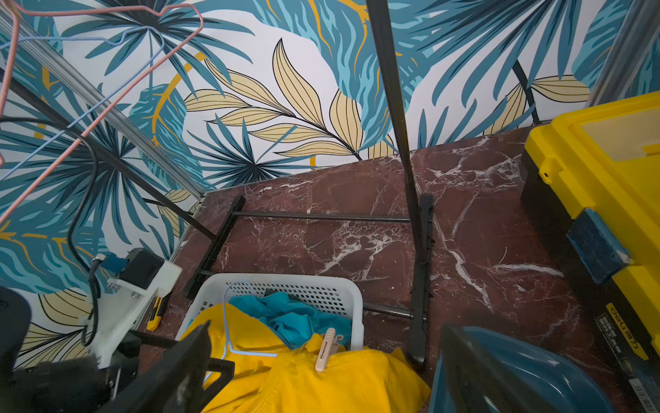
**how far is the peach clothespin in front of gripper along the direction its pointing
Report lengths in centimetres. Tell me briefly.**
About 13.8 cm.

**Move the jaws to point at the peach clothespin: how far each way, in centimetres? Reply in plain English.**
Needs 0.0 cm to the left and 21.8 cm down to point at the peach clothespin.

